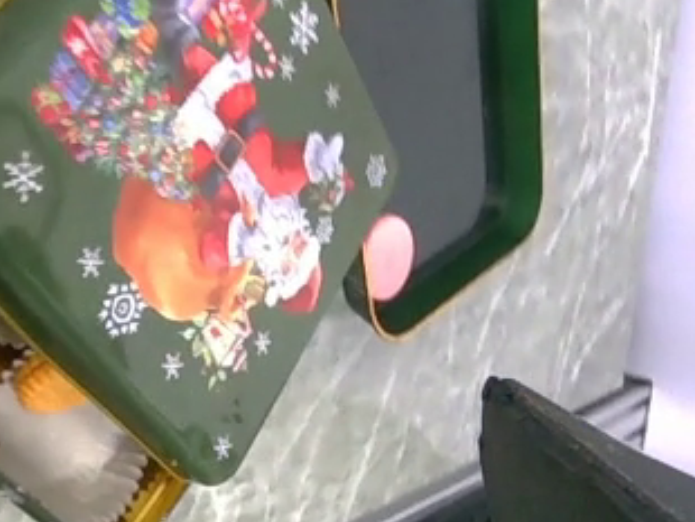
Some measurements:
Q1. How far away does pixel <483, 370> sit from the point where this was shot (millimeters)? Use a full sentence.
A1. In this image, the depth of pixel <483, 370> is roughly 599 millimetres.

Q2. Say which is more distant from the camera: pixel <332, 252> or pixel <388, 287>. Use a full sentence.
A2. Of the pair pixel <332, 252> and pixel <388, 287>, the one farther out is pixel <388, 287>.

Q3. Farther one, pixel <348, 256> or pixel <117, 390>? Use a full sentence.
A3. Comparing how far pixel <348, 256> and pixel <117, 390> are from the camera, the farther is pixel <348, 256>.

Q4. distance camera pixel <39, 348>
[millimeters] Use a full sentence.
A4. The camera is separated from pixel <39, 348> by 248 millimetres.

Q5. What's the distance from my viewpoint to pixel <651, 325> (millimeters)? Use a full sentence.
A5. The range from the camera to pixel <651, 325> is 853 millimetres.

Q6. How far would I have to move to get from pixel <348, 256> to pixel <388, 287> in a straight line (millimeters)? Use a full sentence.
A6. The straight-line distance between pixel <348, 256> and pixel <388, 287> is 111 millimetres.

